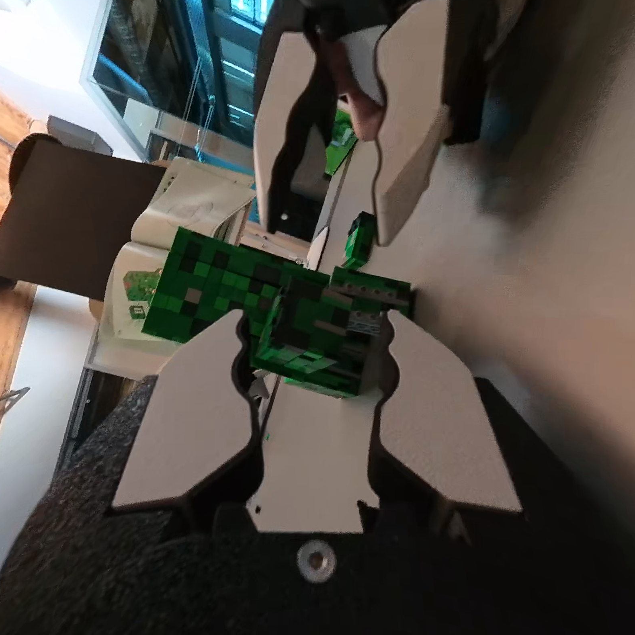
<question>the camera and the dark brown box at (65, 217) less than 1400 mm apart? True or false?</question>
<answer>true</answer>
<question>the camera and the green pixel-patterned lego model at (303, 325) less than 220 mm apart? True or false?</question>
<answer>true</answer>
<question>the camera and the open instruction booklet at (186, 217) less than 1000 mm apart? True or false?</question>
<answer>true</answer>
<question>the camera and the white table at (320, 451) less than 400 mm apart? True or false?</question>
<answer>true</answer>
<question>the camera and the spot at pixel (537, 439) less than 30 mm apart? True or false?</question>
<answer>false</answer>
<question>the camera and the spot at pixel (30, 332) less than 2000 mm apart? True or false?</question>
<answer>false</answer>
